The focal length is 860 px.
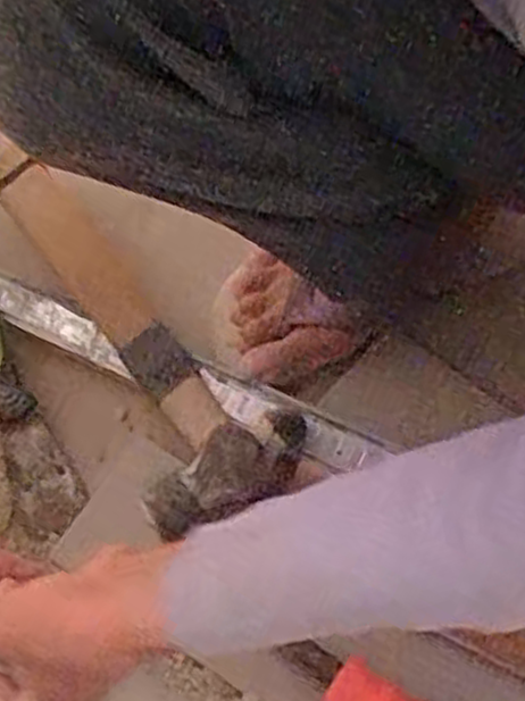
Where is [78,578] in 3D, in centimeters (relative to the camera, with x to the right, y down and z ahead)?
(-8.7, 10.8, 39.6)

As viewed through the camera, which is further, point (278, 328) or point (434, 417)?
point (278, 328)

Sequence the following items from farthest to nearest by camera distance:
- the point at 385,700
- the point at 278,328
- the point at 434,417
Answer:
the point at 278,328, the point at 434,417, the point at 385,700

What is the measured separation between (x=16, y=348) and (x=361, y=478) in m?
0.284

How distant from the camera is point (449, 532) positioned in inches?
12.94

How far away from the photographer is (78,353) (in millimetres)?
579

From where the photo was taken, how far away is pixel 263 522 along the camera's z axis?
38.7 centimetres

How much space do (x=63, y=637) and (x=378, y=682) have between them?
0.585ft

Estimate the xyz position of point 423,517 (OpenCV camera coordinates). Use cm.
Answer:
(6.3, 6.6, 34.1)

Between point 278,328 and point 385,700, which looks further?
point 278,328

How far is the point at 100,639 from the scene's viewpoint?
1.219ft

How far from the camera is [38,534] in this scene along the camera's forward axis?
0.536m

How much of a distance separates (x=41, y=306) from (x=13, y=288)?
1.19 inches

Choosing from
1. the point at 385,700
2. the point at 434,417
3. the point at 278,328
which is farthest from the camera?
the point at 278,328

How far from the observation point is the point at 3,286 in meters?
0.599

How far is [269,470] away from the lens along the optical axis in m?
0.522

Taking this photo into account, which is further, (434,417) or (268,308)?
(268,308)

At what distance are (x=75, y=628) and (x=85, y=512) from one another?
0.158m

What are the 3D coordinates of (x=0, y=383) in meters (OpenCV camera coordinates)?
(-0.171, 0.021, 0.551)

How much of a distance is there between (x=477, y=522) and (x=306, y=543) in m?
0.077

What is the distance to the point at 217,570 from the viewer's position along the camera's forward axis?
0.377 metres

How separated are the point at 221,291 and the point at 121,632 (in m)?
0.297

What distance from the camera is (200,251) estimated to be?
618 mm
